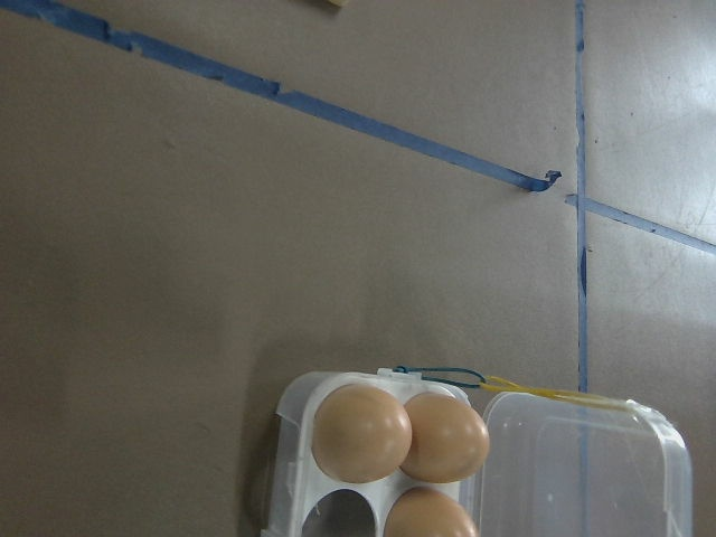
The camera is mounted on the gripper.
depth margin the point at (248, 119) over the point at (9, 96) - 5.8 centimeters
distance from camera to the point at (679, 358) - 49.1 centimeters
camera distance the point at (632, 379) minus the point at (499, 204) - 7.7 centimeters
depth at the point at (407, 291) - 31.0 centimeters
distance between the point at (73, 50) and the point at (407, 291) - 20.4 centimeters
the point at (73, 50) depth from viewpoint - 21.8 centimeters
the point at (499, 204) ↔ the point at (248, 119) distance - 18.7 centimeters
